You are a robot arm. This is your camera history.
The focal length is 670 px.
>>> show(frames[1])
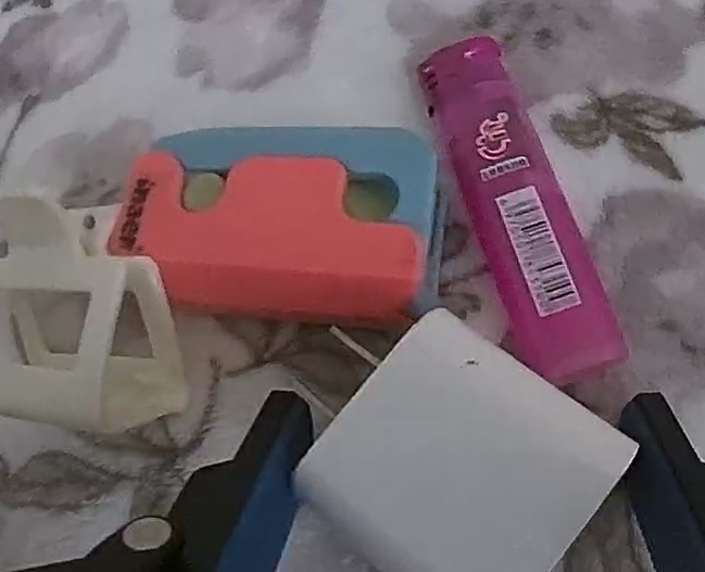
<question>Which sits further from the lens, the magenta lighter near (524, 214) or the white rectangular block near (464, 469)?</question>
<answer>The magenta lighter.</answer>
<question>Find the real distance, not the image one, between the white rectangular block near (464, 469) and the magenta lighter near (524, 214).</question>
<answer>5.5 cm.</answer>
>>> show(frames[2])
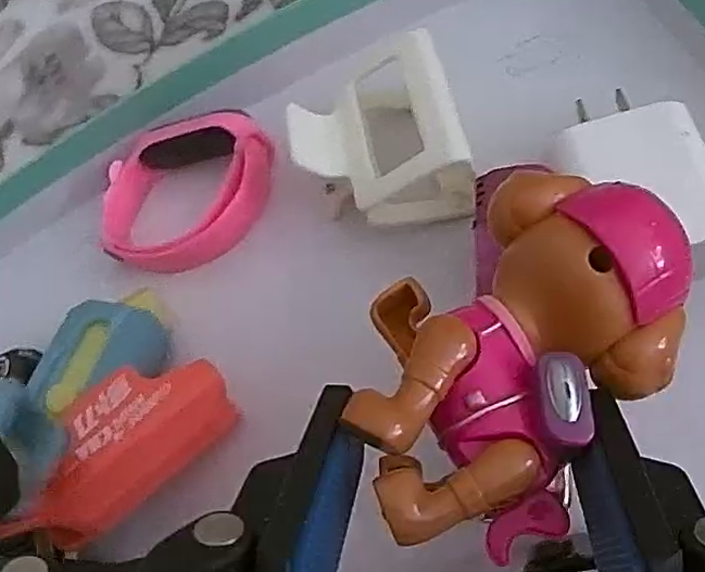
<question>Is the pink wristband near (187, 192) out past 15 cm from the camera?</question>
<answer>Yes.</answer>
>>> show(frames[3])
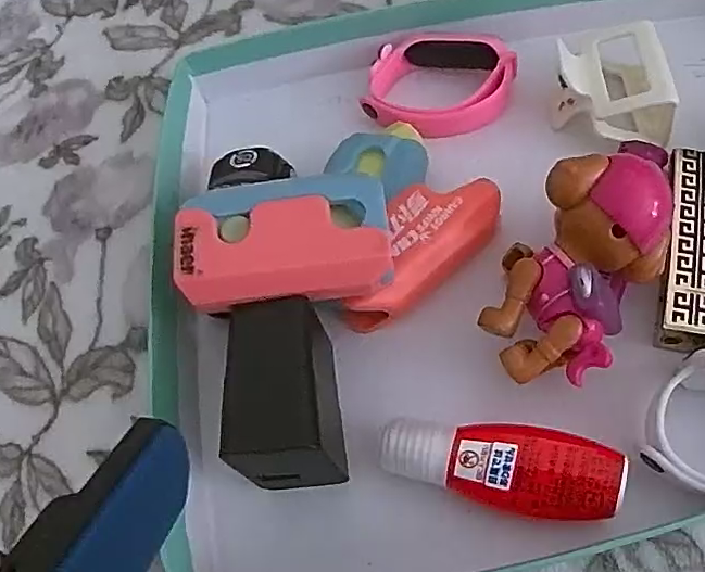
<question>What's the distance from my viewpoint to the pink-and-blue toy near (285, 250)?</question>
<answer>20.9 cm.</answer>
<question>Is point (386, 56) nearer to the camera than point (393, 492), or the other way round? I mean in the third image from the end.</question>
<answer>Point (393, 492).</answer>
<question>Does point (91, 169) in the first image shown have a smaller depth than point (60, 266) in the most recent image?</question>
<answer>Yes.</answer>
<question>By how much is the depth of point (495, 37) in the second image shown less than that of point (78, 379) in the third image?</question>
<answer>4.4 cm.</answer>
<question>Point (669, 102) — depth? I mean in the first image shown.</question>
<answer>13.8 cm.</answer>
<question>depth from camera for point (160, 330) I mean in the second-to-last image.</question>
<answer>20.0 cm.</answer>
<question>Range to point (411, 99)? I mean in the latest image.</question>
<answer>29.0 cm.</answer>
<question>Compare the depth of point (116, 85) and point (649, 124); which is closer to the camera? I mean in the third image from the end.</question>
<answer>Point (649, 124).</answer>
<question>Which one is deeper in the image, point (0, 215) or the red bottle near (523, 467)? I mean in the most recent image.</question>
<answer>Point (0, 215).</answer>
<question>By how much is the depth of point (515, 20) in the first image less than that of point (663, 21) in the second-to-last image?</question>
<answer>3.8 cm.</answer>
